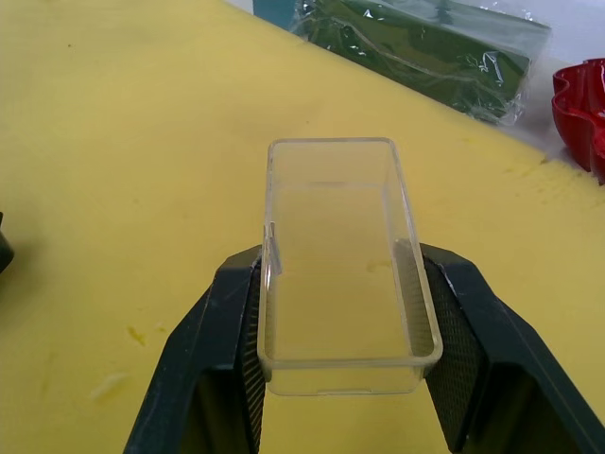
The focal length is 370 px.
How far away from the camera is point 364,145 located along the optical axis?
11.3 cm

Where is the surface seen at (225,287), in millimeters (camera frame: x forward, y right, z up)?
(72, -15, -12)

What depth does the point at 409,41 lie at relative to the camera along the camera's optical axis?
322 mm

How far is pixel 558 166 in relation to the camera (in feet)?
0.831

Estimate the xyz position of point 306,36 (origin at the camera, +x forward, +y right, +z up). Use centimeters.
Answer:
(38.4, 0.5, 19.8)

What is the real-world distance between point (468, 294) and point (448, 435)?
2.7cm

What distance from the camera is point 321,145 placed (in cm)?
11.2

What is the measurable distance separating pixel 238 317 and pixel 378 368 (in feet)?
0.093

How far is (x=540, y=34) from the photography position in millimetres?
330

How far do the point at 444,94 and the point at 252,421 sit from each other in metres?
0.321

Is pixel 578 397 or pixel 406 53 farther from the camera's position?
pixel 406 53

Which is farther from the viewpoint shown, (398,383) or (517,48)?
(517,48)

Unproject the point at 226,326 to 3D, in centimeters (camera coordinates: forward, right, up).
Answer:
(6.3, -1.3, -1.7)

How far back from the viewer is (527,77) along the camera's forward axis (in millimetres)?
287

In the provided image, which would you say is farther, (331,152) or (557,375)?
(331,152)

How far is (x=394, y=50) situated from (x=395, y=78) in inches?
0.96

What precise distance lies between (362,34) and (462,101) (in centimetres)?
11.4

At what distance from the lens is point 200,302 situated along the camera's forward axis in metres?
0.069

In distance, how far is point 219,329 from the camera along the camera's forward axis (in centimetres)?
6.3

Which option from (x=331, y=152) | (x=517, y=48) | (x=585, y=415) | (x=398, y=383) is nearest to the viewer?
(x=585, y=415)

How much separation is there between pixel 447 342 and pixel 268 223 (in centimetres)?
5.0

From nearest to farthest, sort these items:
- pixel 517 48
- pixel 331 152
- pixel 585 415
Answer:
pixel 585 415, pixel 331 152, pixel 517 48

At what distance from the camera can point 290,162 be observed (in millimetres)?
113
